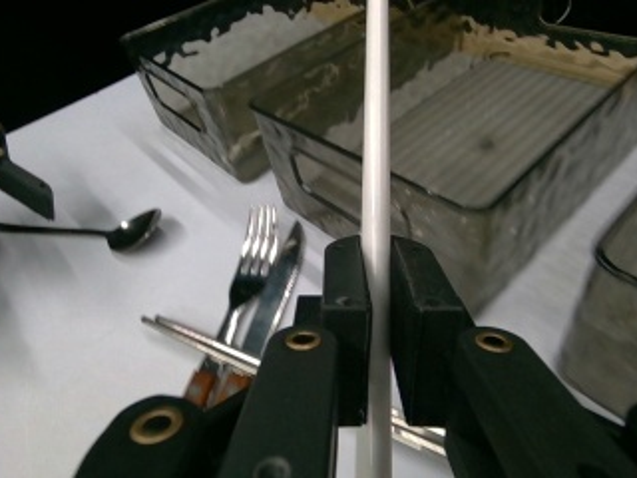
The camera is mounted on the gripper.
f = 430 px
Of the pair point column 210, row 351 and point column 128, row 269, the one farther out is point column 128, row 269.
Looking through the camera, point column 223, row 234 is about 28.7 centimetres away.
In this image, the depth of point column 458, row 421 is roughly 7.1 centimetres.
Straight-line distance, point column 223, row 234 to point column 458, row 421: 23.5 centimetres.
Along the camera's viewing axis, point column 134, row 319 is 25.0 centimetres out.
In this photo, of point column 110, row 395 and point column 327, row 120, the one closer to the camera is point column 110, row 395.
